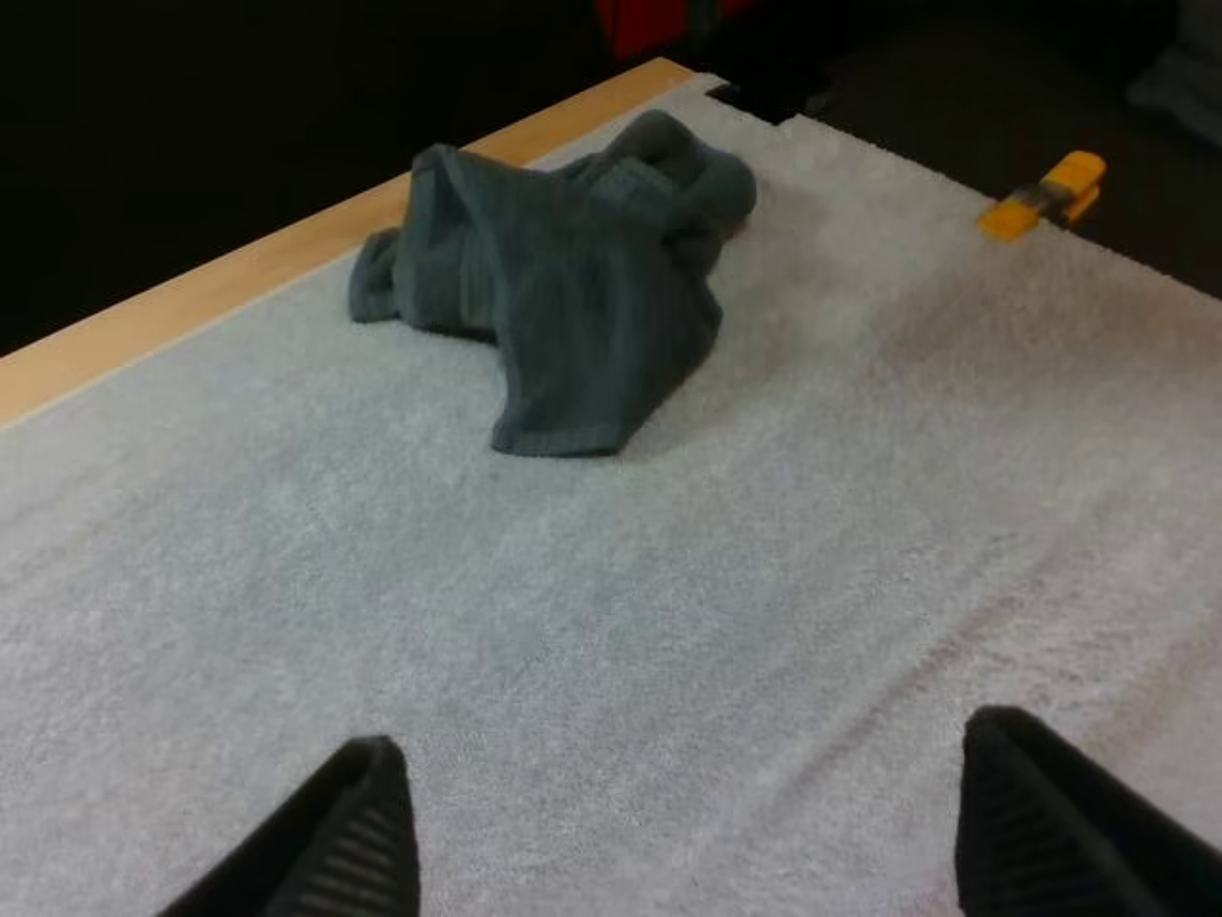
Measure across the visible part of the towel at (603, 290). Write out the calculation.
Real size ≈ 13.9 cm
Opposite edges: (448, 148), (690, 370)
Size in the image = √((690 - 448)² + (370 - 148)²) = 328 px
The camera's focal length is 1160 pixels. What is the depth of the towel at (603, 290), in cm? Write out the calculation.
Distance from the camera = focal length · real size / size in the image = 1160 · 13.9 / 328 = 49.2 cm
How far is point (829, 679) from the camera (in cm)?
40.0
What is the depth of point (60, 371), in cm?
49.2
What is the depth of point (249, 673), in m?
0.40
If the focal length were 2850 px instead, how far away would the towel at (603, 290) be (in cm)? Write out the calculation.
Distance from the camera = focal length · real size / size in the image = 2850 · 13.9 / 328 = 120.8 cm
